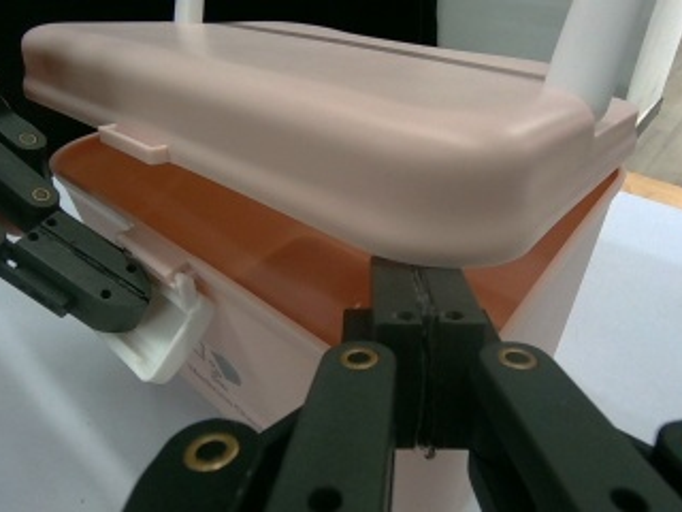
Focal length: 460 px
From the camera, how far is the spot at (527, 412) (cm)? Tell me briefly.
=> Relative to the camera, the spot at (527, 412) sits at a depth of 6 cm.
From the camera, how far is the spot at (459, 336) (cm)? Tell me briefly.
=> Relative to the camera, the spot at (459, 336) sits at a depth of 8 cm.
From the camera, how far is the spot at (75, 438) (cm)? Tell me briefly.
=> Relative to the camera, the spot at (75, 438) sits at a depth of 25 cm.
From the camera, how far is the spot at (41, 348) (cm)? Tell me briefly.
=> Relative to the camera, the spot at (41, 348) sits at a depth of 30 cm.
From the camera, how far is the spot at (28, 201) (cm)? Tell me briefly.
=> Relative to the camera, the spot at (28, 201) sits at a depth of 15 cm.
